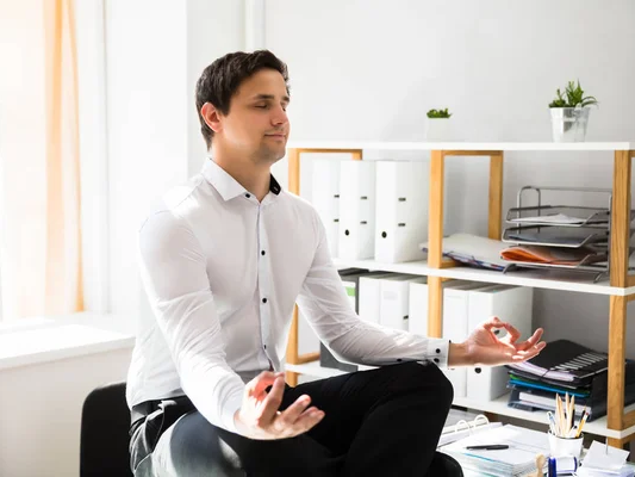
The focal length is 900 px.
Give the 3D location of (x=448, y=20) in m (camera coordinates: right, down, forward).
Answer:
(0.40, -0.67, 2.78)

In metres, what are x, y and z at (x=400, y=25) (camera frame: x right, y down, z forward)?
(0.27, -0.68, 2.89)

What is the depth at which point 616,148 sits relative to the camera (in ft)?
6.93

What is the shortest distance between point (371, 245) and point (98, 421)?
1040 mm

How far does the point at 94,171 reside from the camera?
127 inches

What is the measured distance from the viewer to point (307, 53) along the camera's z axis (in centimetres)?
312

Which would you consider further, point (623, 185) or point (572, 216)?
point (572, 216)

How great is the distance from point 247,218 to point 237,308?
19 cm

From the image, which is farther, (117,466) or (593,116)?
(593,116)

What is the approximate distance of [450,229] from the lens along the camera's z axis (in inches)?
112

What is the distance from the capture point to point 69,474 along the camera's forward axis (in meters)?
2.77

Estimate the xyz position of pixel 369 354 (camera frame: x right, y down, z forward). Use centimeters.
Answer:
(11, 25, 191)

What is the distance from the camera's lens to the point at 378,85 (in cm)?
295

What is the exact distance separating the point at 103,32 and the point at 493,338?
197 centimetres

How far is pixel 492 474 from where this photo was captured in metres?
1.84

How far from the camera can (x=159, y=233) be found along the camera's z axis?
1.72 meters

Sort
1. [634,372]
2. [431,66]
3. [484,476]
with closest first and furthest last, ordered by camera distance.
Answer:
[484,476], [634,372], [431,66]

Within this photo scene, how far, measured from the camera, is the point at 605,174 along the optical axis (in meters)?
2.50

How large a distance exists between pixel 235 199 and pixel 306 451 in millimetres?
576

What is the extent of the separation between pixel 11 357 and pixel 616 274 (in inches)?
65.3

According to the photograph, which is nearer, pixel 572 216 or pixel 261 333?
pixel 261 333

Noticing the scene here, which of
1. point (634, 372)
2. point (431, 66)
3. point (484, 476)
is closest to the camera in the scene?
point (484, 476)

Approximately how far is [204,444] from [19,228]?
1.76m
